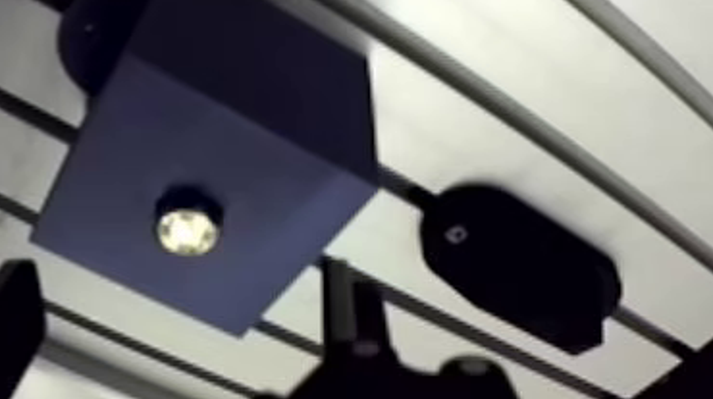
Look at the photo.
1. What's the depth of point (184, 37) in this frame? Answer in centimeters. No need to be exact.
19 centimeters.
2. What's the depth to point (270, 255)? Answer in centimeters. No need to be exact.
21 centimeters.
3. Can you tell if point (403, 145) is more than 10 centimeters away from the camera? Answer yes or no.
Yes.
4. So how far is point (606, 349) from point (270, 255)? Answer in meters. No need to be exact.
0.22 meters.
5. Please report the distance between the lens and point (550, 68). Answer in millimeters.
251 millimeters.
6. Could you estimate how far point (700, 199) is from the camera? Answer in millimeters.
291 millimeters.
